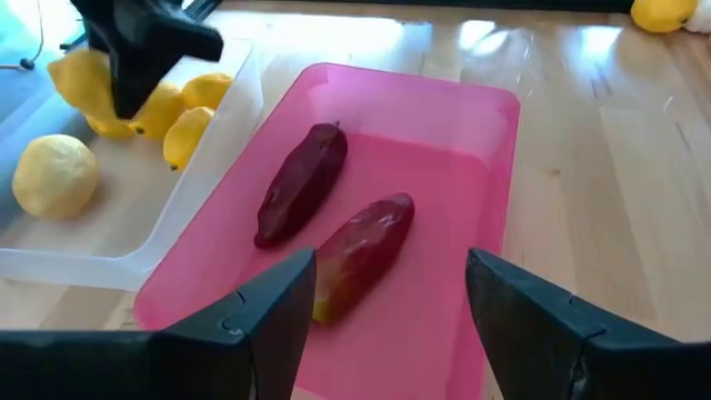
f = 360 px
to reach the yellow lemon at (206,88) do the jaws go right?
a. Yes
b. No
b
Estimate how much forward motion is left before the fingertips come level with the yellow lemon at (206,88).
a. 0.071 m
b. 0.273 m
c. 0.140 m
b
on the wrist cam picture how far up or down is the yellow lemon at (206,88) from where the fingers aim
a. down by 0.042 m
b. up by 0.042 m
b
